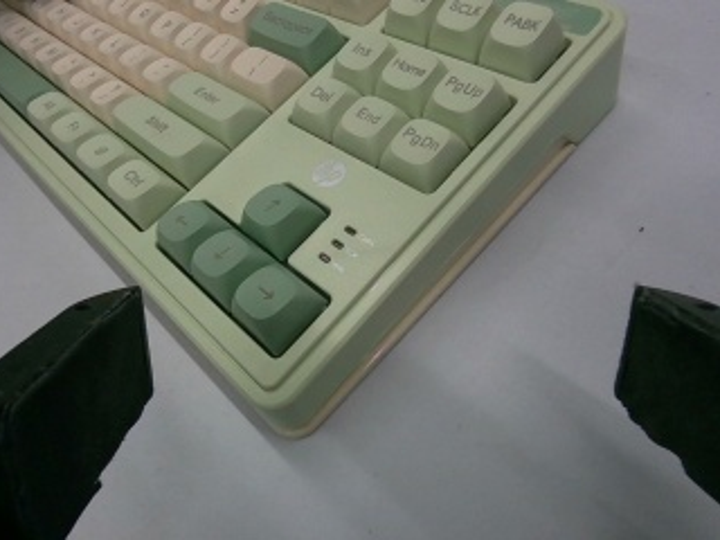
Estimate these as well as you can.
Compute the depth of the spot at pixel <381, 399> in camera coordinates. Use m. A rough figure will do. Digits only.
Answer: 0.13
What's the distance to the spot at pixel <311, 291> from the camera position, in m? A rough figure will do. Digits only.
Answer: 0.12
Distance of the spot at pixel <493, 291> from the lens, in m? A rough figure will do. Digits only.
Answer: 0.14
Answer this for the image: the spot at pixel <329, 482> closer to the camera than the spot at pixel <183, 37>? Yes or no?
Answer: Yes
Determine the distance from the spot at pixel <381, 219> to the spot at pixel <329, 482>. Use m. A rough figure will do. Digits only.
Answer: 0.07
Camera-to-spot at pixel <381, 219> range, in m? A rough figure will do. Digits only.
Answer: 0.13
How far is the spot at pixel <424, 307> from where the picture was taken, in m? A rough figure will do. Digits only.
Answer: 0.13
